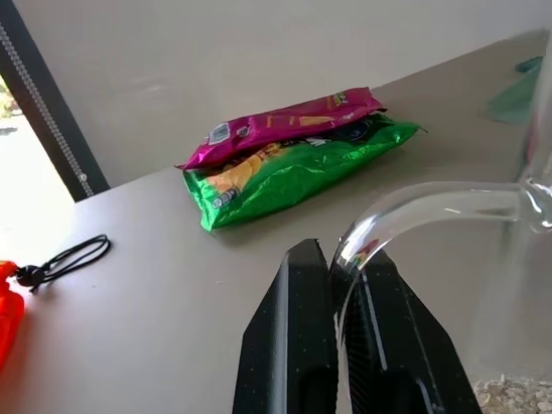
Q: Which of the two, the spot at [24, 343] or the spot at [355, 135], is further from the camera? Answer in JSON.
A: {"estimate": "spot at [355, 135]"}
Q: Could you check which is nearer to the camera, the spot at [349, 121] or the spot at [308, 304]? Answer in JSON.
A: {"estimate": "spot at [308, 304]"}
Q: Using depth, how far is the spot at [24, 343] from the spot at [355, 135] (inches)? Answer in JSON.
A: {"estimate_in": 11.7}
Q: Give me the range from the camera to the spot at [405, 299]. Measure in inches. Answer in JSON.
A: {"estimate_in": 2.7}
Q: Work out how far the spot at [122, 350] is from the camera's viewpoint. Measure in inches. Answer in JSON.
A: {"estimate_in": 8.9}
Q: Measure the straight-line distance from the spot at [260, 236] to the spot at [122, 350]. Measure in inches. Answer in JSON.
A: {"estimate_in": 4.7}
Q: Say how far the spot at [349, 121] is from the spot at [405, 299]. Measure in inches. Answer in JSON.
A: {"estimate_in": 12.5}
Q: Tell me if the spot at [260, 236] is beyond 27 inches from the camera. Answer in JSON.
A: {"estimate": false}
